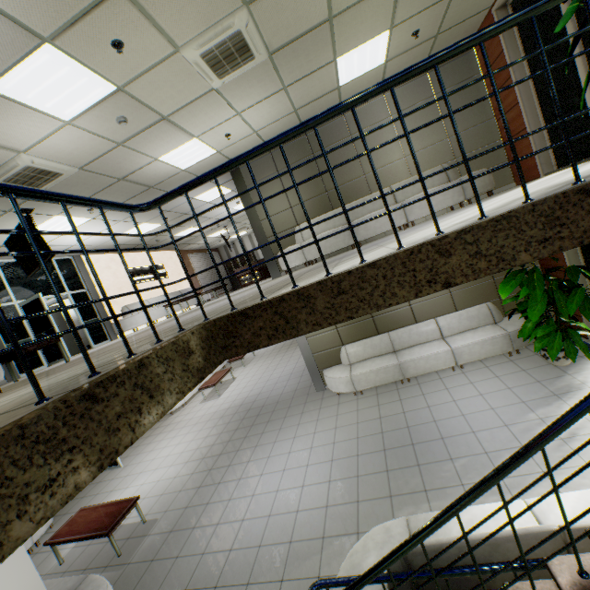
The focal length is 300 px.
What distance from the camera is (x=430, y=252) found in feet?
5.60

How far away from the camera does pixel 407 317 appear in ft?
25.4

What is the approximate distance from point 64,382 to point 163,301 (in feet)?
2.39

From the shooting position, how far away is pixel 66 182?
584cm

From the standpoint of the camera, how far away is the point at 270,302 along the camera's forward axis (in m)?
1.96

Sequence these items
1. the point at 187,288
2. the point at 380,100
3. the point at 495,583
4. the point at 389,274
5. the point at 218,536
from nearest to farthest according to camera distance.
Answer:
the point at 389,274 < the point at 495,583 < the point at 218,536 < the point at 380,100 < the point at 187,288

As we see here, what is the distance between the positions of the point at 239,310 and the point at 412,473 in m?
4.29

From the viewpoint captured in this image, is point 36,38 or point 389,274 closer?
point 389,274

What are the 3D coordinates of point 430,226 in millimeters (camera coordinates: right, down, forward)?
(1579, -798, 3426)

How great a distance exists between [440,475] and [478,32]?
5063mm

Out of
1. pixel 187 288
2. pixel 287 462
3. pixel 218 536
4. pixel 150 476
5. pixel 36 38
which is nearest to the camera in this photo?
pixel 36 38

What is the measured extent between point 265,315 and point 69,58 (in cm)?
399

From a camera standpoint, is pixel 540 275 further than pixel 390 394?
No

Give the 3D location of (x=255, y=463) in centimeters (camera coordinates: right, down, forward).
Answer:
(-84, 363, 636)

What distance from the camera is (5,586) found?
2.90 m

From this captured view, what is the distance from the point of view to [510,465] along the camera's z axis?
1.78 m

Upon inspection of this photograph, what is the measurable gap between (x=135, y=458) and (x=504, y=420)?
9.62 m

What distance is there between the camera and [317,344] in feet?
27.4

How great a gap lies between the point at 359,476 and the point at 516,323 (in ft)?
16.2

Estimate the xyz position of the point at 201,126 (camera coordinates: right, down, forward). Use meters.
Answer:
(-1.81, -3.25, 5.71)

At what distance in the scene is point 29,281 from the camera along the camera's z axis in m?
8.89

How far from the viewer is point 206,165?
745 cm

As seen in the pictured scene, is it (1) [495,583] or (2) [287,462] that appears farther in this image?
(2) [287,462]
